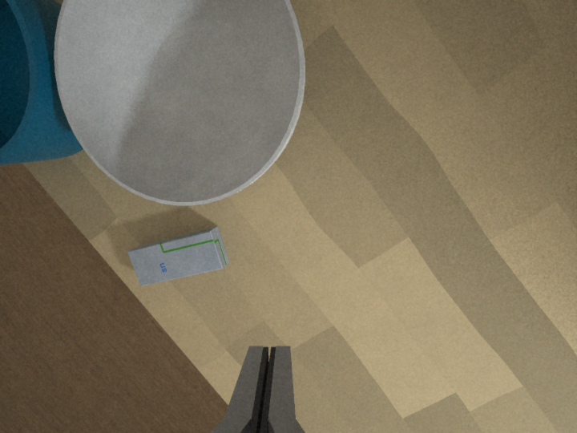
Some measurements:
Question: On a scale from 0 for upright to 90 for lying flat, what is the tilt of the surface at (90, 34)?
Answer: 14 deg

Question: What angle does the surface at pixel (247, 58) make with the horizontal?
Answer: 0 deg

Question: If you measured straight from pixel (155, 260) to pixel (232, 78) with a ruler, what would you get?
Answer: 16.5 centimeters

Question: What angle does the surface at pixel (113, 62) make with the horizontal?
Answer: 55 deg

